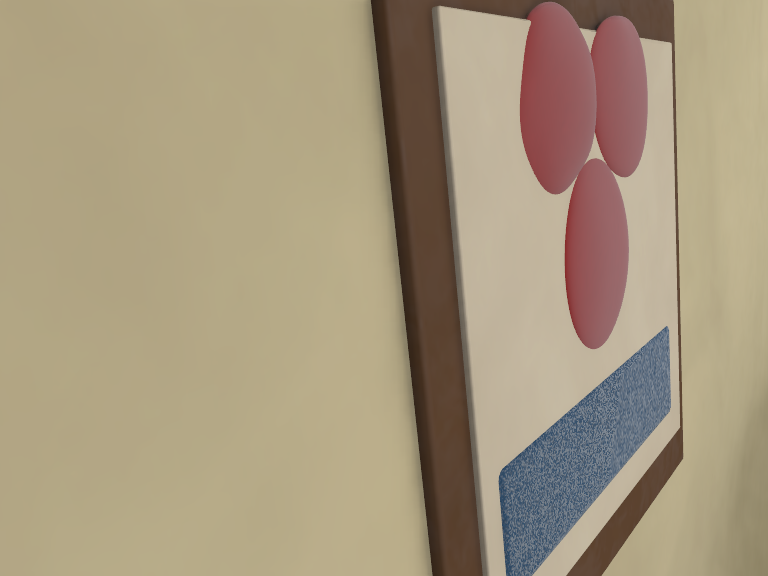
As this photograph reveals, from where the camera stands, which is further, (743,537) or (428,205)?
(743,537)

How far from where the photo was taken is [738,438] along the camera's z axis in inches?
55.94

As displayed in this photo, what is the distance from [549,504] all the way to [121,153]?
0.515 meters

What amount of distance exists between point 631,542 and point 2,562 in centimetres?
83.8

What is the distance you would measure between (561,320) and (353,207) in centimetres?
29.9

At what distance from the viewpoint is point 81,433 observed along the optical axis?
0.311 metres

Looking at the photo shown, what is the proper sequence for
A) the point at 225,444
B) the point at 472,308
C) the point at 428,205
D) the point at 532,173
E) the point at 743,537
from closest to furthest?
1. the point at 225,444
2. the point at 428,205
3. the point at 472,308
4. the point at 532,173
5. the point at 743,537

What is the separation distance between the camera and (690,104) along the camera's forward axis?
41.01 inches

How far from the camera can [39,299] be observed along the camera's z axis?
0.293 meters

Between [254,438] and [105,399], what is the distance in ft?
0.323

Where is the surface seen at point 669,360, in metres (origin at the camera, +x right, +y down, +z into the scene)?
(0.397, 0.101, 0.931)

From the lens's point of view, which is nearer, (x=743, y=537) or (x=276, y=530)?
(x=276, y=530)

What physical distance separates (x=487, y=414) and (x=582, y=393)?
0.644 feet

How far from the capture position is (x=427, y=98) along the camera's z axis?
19.01 inches

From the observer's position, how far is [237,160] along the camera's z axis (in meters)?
0.373

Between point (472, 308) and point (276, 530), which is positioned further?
point (472, 308)

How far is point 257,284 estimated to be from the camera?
0.388 m

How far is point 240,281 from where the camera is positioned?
0.378 metres

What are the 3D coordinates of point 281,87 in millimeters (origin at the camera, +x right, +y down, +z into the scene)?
(-61, -118, 395)

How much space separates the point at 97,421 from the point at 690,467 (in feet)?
3.528

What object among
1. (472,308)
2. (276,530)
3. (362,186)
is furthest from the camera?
(472,308)

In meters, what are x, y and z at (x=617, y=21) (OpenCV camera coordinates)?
(0.254, -0.290, 0.728)

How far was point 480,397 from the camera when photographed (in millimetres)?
545
